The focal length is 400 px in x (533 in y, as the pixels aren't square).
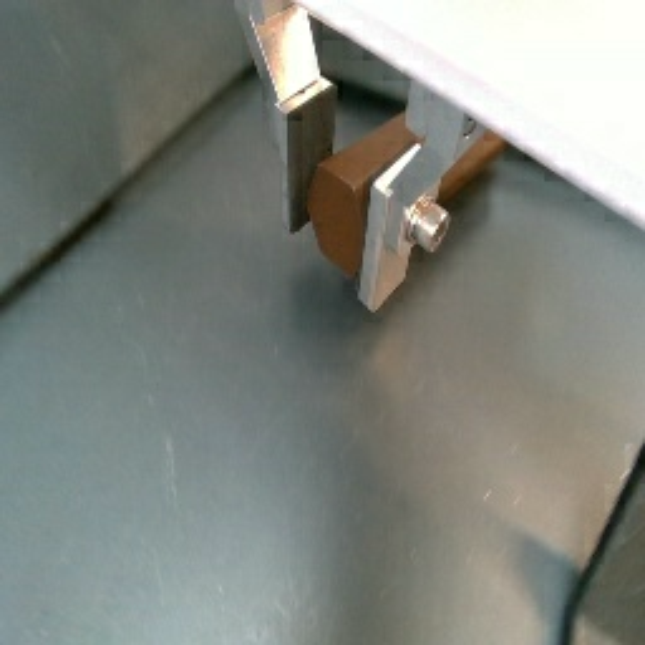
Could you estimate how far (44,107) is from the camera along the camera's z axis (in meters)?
0.166

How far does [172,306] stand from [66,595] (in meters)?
0.080

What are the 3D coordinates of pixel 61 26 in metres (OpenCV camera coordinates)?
(-0.111, -0.098, 0.172)

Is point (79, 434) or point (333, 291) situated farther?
point (333, 291)

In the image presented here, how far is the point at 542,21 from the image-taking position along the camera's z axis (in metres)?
0.063

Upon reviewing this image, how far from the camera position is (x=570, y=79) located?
0.200 ft

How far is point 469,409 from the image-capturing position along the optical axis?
0.436ft

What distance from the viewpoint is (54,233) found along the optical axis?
165 millimetres

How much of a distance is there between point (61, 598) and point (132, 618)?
21 mm

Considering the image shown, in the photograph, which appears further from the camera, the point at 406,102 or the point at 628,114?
the point at 406,102

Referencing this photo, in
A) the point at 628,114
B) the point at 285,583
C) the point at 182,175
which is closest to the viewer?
the point at 628,114

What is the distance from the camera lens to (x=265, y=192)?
0.190 m

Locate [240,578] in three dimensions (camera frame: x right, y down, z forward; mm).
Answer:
(-21, 53, 109)

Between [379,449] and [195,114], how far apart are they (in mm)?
167

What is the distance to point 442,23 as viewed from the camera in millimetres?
71

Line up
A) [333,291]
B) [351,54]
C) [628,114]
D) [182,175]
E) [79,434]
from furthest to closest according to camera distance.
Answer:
[351,54] > [182,175] > [333,291] > [79,434] > [628,114]

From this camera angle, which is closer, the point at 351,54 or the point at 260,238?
the point at 260,238

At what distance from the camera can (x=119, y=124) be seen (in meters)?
0.185

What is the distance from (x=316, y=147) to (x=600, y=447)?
122 mm

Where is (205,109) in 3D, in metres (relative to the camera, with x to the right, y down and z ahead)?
(-0.061, -0.090, 0.218)

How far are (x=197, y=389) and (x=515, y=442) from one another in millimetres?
107

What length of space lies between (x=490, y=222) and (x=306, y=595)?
0.461 feet

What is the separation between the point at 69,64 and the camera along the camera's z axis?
0.566 ft
